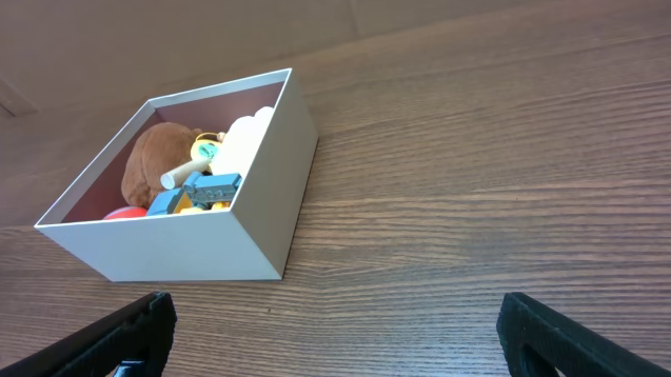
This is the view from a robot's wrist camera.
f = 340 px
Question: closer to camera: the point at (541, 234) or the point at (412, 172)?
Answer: the point at (541, 234)

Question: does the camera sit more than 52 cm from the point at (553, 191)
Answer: nope

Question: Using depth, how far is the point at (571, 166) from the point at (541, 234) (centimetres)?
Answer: 7.7 cm

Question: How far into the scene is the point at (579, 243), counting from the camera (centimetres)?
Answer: 23.8 cm

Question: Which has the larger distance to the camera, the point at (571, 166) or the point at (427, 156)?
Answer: the point at (427, 156)

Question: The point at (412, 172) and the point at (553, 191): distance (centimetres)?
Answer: 11.7 cm

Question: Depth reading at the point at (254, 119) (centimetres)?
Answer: 36.4 cm

